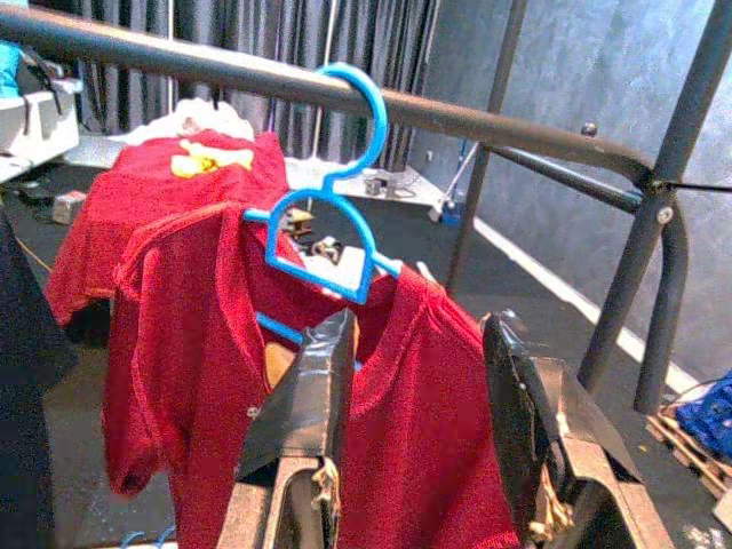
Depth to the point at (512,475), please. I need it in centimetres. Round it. 8 centimetres
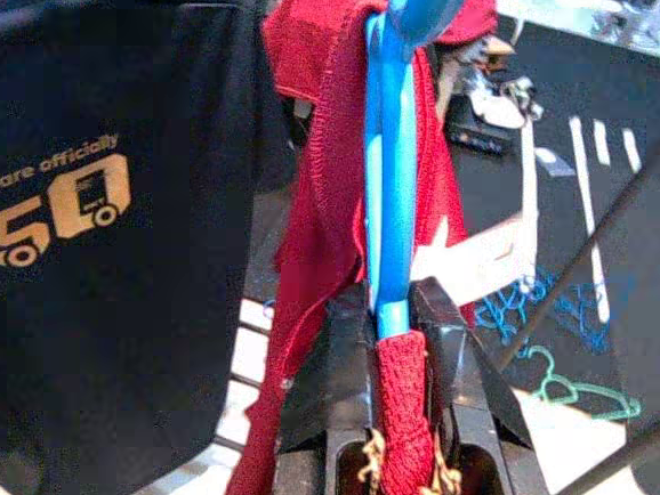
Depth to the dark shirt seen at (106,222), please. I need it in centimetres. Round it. 40 centimetres
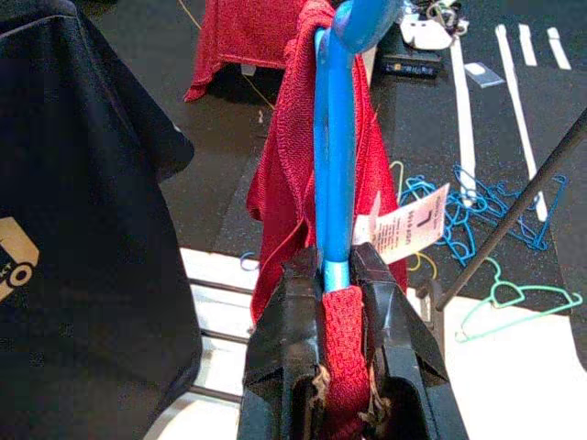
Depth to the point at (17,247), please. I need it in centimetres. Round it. 31 centimetres
